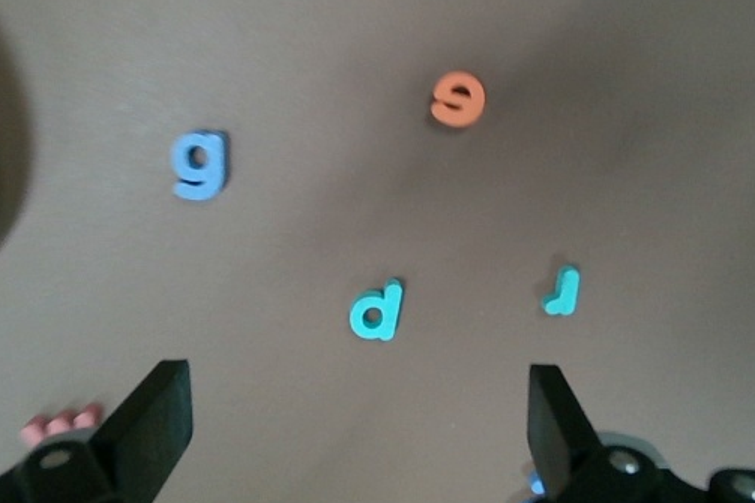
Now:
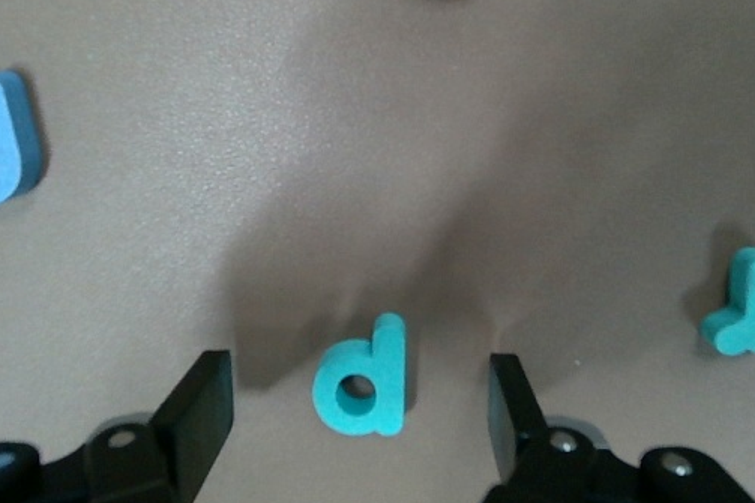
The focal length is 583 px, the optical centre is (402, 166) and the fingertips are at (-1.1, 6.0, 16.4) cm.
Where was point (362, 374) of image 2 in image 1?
[377, 307]
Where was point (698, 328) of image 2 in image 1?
[539, 301]
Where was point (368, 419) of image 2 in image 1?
[376, 331]
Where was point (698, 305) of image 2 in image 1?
[540, 290]
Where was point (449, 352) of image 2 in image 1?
[421, 301]
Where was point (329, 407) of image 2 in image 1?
[357, 323]
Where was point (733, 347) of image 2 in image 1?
[553, 311]
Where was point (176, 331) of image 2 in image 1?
[279, 274]
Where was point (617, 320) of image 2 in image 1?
[503, 294]
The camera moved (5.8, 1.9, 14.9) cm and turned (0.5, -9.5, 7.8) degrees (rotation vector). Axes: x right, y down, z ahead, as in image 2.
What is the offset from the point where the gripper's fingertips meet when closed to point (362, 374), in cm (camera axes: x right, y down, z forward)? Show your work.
In image 1: (377, 307)
Lens distortion: small
With the camera's turn undone = (377, 307) rotated by (-0.5, 9.5, -7.8) degrees = (494, 309)
Parallax in x = 494 − 362 = 132 px
Pixels from centre = 494 − 402 = 92 px
Depth = (focal length × move right − pixels from centre × move ahead) ÷ parallax = (583 × 5.8 − 92 × 14.9) ÷ 132 = (3381.4 − 1370.8) ÷ 132 = 2010.6 ÷ 132 = 15.2 cm
Right of the camera = (x − centre x) × depth ÷ focal length = (362 − 402) × 15.2 ÷ 583 = -1.0 cm
Down from the camera = (y − centre y) × depth ÷ focal length = (374 − 166) × 15.2 ÷ 583 = 5.4 cm
From the fingertips = (right, down, depth) − fingertips = (-1.0, 5.4, 15.2) − (-1.1, 6.0, 16.4) = (0.1, -0.6, -1.2) cm
If I closed now, would that point be between the fingertips? yes
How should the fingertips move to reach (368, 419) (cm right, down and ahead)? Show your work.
In image 1: (376, 331)
Lens distortion: small
With the camera's turn undone = (376, 331) rotated by (-0.5, 9.5, -7.8) degrees = (496, 334)
Parallax in x = 496 − 368 = 128 px
Pixels from centre = 496 − 402 = 94 px
Depth = (focal length × move right − pixels from centre × move ahead) ÷ parallax = (583 × 5.8 − 94 × 14.9) ÷ 128 = (3381.4 − 1400.6) ÷ 128 = 1980.8 ÷ 128 = 15.5 cm
Right of the camera = (x − centre x) × depth ÷ focal length = (368 − 402) × 15.5 ÷ 583 = -0.9 cm
Down from the camera = (y − centre y) × depth ÷ focal length = (419 − 166) × 15.5 ÷ 583 = 6.7 cm
From the fingertips = (right, down, depth) − fingertips = (-0.9, 6.7, 15.5) − (-1.1, 6.0, 16.4) = (0.2, 0.7, -0.9) cm
If I closed now, would that point be between the fingertips? yes
